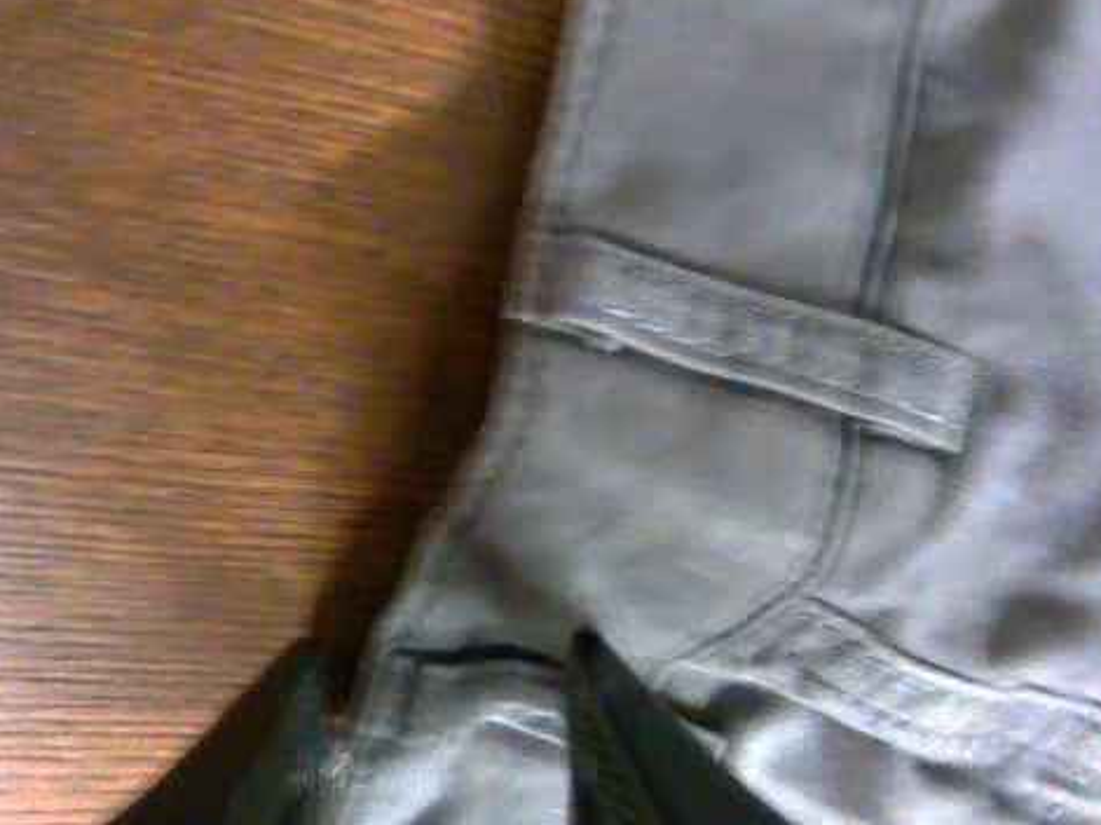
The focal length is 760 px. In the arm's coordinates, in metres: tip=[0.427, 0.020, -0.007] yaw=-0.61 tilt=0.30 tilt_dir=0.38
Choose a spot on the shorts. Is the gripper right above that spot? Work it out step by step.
Shorts: at (799, 451)
Where the gripper would land: (437, 653)
Error right in the picture ≈ 0.050 m
Error up in the picture ≈ 0.026 m
Picture right, in the arm's axes = (cos(yaw), sin(yaw)) = (cos(-0.61), sin(-0.61)) = (0.820, -0.573)
Picture up, in the arm's axes = (-sin(yaw), cos(yaw)) = (0.573, 0.820)
Move = error right × picture right + error up × picture up = 0.050 × (0.820, -0.573) + 0.026 × (0.573, 0.820) = (0.056, -0.007) m
Target = tip + move = (0.427, 0.020) + (0.056, -0.007) = (0.483, 0.013) m
Length of the move = √(0.056² + (-0.007)²) = 0.056 m
Lined up (within 0.02 m)? 0.056 ≥ 0.02, so no
